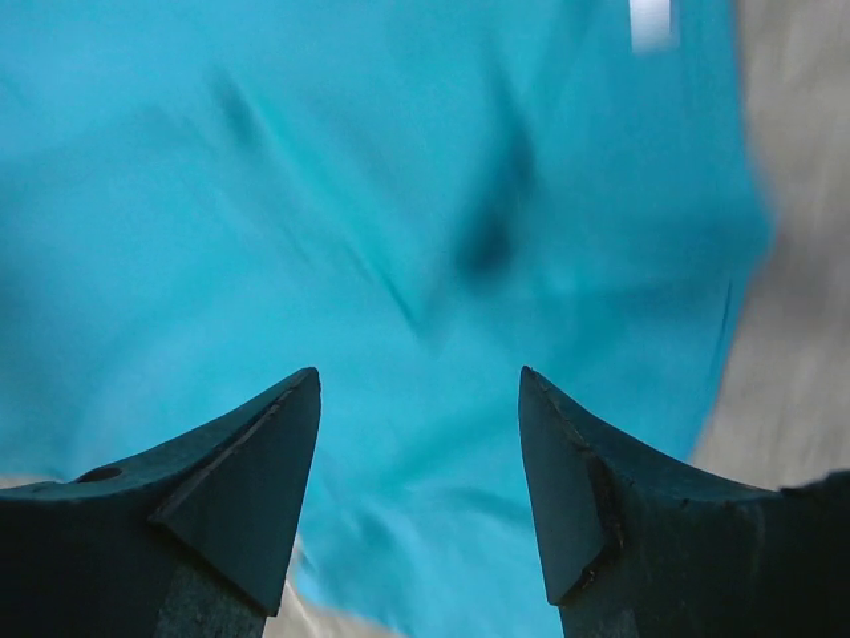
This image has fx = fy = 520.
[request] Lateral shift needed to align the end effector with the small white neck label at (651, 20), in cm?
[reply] right 6.9
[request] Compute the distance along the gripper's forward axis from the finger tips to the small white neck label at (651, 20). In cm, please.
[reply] 8.6
